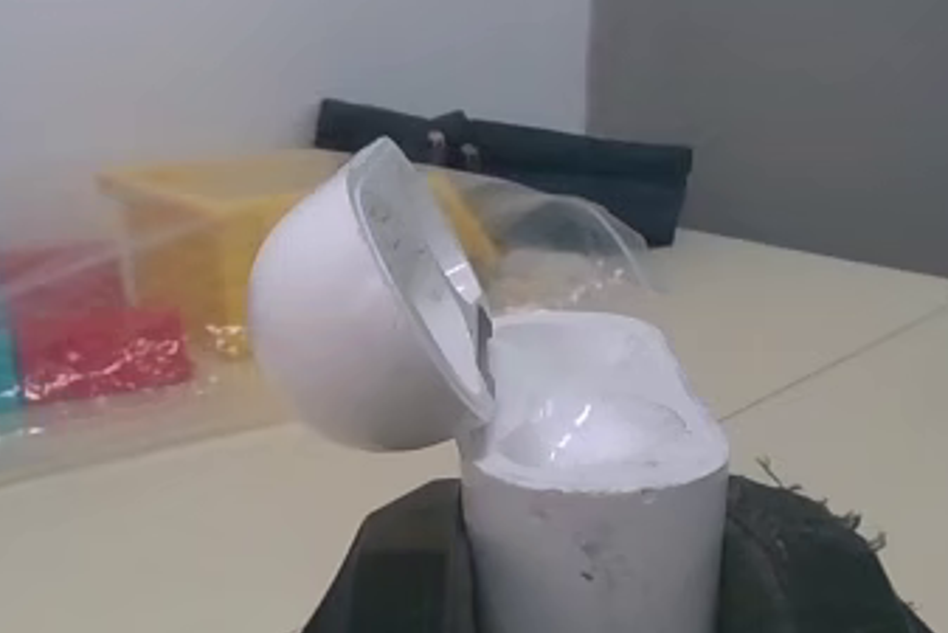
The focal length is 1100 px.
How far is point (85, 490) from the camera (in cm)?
36.0
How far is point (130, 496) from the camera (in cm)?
35.9
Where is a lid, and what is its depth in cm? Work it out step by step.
Position in the image: (367, 291)
Endpoints: (302, 200), (437, 440)
Size in the image = √((437 - 302)² + (440 - 200)²) = 275 px
Real size ≈ 2.0 cm
Distance = focal length × real size / size in the image = 1100 × 2.0 / 275 = 8.0 cm
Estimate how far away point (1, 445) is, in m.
0.390
